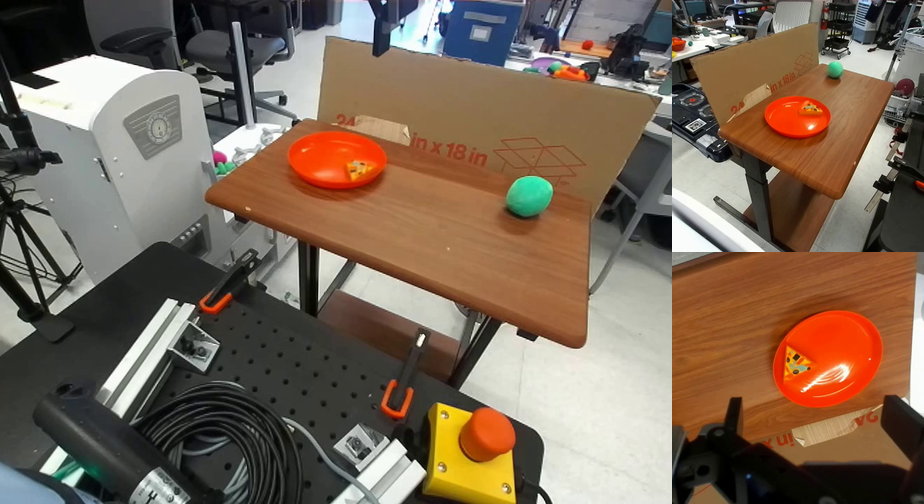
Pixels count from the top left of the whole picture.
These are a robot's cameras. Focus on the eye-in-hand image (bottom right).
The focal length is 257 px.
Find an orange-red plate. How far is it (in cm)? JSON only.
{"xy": [841, 335], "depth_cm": 43.2}
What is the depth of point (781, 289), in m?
0.379
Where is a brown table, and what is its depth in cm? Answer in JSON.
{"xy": [691, 329], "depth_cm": 39.3}
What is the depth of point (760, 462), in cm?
8.7
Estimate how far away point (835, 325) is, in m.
0.420
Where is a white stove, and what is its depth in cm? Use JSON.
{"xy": [919, 386], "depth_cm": 94.0}
